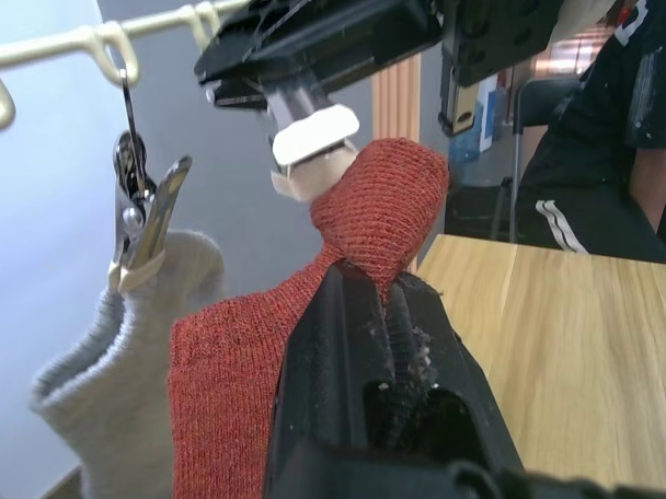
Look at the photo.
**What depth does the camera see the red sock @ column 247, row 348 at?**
9.9 cm

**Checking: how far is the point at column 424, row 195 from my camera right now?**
10.0 cm

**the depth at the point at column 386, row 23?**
11.6 cm

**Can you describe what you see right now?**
My black gripper is holding a red knitted sock, with a grey sock clipped to a cream rail on the left, another black mechanical arm above, and a wooden table and a person in dark clothes on the right.

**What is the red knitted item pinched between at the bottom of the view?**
Your black gripper jaws

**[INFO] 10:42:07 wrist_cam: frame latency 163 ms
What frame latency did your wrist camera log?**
163 ms

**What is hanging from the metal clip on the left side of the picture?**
A grey sock

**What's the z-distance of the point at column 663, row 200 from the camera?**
83.6 cm

